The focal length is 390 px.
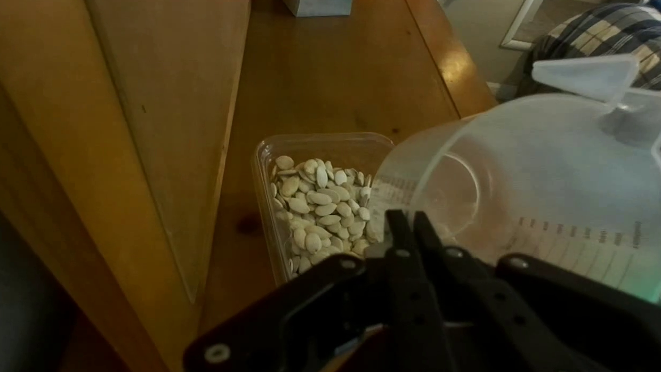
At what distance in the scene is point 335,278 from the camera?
11.2 cm

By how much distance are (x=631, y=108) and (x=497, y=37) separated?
258.5 cm

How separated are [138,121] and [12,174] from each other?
58 mm

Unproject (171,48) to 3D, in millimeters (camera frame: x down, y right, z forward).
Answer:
(-68, -78, 193)

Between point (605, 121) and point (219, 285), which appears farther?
point (219, 285)

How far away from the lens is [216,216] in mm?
369

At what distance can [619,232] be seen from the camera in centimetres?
19.0

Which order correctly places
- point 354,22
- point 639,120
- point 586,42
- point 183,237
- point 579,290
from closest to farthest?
point 579,290, point 639,120, point 183,237, point 354,22, point 586,42

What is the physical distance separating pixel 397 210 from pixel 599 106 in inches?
4.09

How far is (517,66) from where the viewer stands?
8.362 ft

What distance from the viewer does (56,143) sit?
102 millimetres

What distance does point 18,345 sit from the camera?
251mm

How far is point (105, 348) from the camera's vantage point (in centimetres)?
28.1

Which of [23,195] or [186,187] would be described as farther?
[186,187]

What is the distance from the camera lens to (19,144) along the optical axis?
94 mm

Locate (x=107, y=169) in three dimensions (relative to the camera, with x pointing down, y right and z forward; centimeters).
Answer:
(-0.5, -7.4, 13.1)

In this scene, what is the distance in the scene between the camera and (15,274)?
24.5 centimetres

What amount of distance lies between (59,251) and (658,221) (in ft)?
0.801

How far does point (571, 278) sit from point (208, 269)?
0.936 feet

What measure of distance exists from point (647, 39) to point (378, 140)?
2144 mm

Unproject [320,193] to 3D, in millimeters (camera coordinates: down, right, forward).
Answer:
(7, -9, 354)

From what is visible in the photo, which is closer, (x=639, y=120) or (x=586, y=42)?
(x=639, y=120)

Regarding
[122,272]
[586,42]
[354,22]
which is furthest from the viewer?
[586,42]
